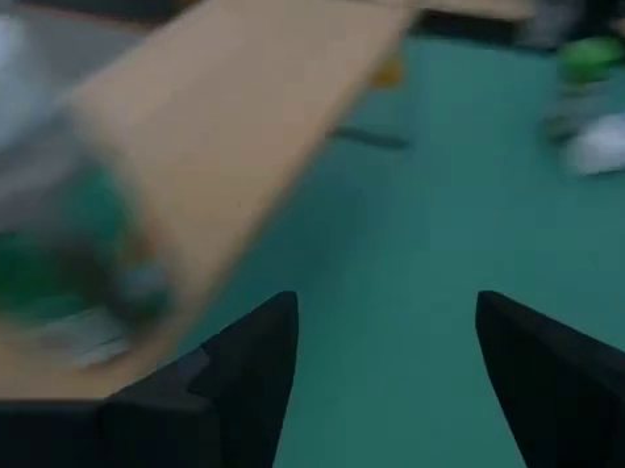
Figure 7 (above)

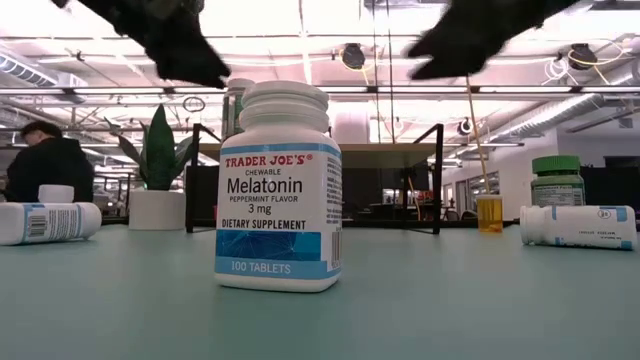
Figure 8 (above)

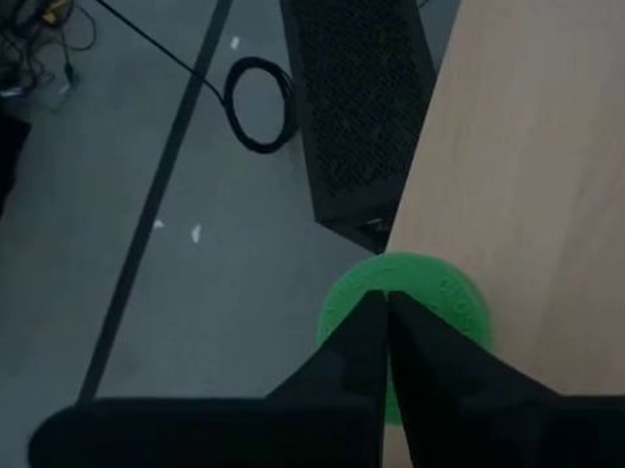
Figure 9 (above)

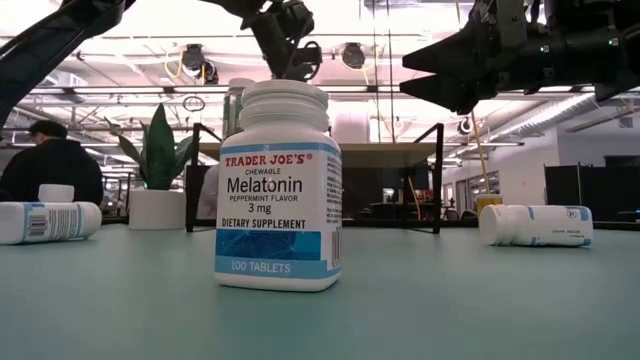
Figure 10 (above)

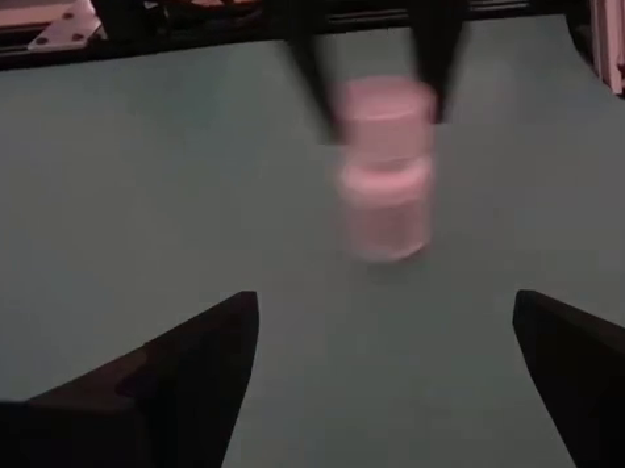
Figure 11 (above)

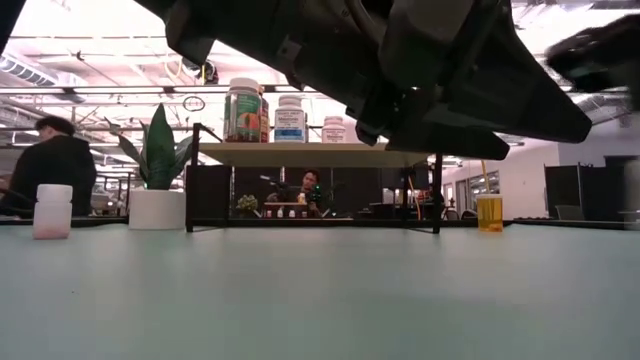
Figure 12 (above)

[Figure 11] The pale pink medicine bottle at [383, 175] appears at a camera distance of 17.1cm.
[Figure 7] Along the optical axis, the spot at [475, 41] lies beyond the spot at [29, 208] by 46.6cm.
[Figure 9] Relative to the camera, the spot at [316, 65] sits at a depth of 74.4cm.
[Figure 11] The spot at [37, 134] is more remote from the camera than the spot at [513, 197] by 10.5cm.
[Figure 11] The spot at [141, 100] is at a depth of 33.7cm.
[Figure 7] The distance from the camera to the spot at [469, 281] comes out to 35.1cm.
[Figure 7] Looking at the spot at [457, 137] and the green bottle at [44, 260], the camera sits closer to the green bottle at [44, 260].
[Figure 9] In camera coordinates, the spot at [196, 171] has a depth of 147.1cm.
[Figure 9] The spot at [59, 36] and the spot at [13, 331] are 123.4cm apart.
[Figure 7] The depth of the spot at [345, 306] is 35.1cm.
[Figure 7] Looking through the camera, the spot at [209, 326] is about 35.5cm away.
